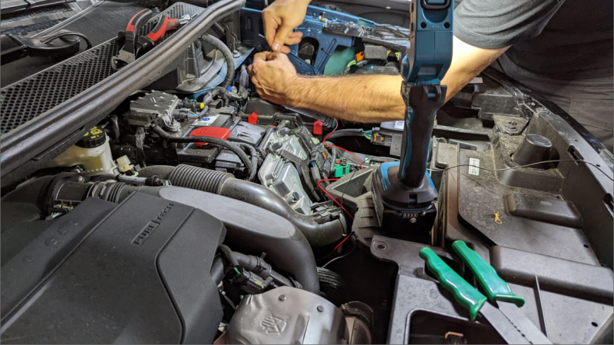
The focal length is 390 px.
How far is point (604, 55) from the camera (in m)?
1.039
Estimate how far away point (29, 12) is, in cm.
71.8
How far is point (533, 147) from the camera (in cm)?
70.7
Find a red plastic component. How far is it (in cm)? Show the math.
Pixel: (210, 133)
Opposite edges: (189, 134), (229, 132)
Apparent span = √((229 - 189)² + (134 - 132)²) = 40 px
Physical span ≈ 8.6 cm
Depth = focal length · physical span / apparent span = 390 · 8.6 / 40 = 83.8 cm
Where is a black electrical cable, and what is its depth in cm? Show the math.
Pixel: (208, 141)
Opposite edges: (151, 127), (251, 161)
Apparent span = √((251 - 151)² + (161 - 127)²) = 106 px
Physical span ≈ 21.6 cm
Depth = focal length · physical span / apparent span = 390 · 21.6 / 106 = 79.5 cm
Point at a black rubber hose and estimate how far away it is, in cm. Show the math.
Pixel: (251, 197)
Opposite edges: (140, 170), (341, 234)
Apparent span = √((341 - 140)² + (234 - 170)²) = 211 px
Physical span ≈ 38.2 cm
Depth = focal length · physical span / apparent span = 390 · 38.2 / 211 = 70.6 cm
